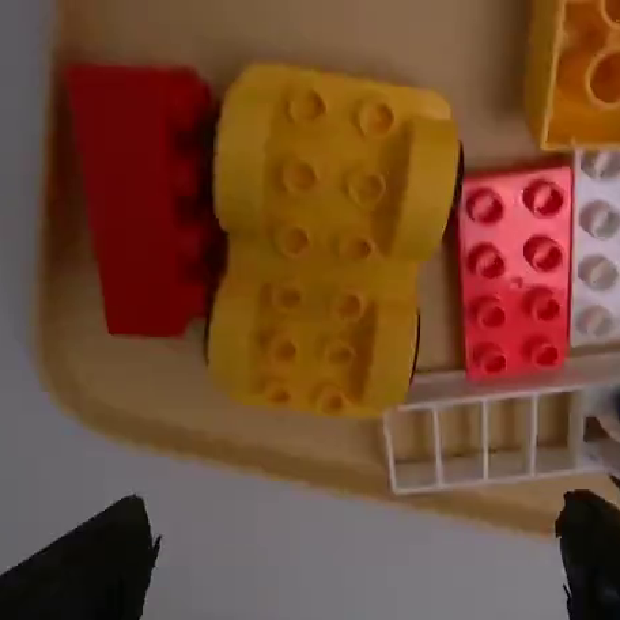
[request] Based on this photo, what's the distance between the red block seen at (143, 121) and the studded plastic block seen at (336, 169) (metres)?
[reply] About 0.044 m.
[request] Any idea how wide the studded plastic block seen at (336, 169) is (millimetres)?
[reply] About 51 mm.
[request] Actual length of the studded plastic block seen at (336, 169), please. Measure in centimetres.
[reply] About 8.9 cm.
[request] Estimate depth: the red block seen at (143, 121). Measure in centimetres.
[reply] About 11.7 cm.
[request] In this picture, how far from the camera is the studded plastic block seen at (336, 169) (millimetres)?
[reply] About 127 mm.
